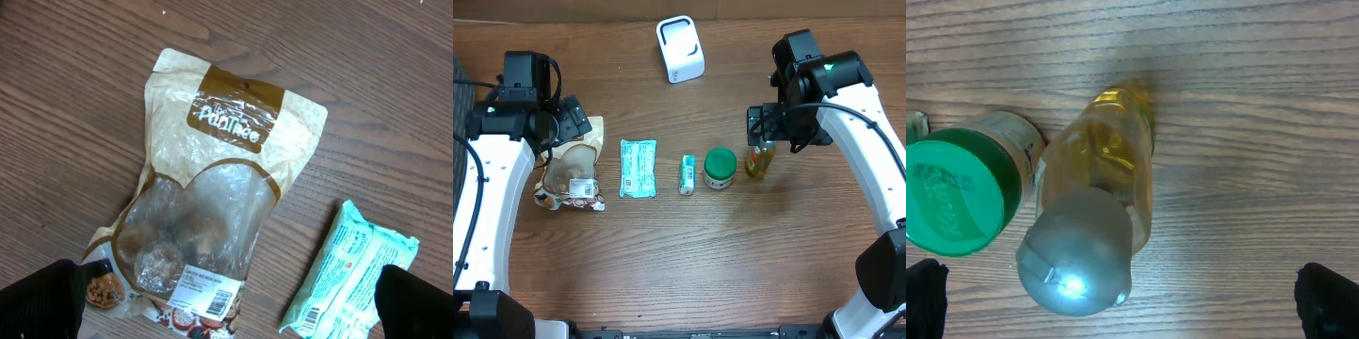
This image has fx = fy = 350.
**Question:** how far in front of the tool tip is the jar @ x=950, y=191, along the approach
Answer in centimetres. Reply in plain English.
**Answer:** About 7.9 centimeters along the axis.

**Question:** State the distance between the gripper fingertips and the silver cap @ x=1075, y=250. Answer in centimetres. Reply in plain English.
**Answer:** The fingertips are 1.8 centimeters from the silver cap @ x=1075, y=250.

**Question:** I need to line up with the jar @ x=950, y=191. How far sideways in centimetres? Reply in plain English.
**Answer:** About 9.1 centimeters to the left, I think.

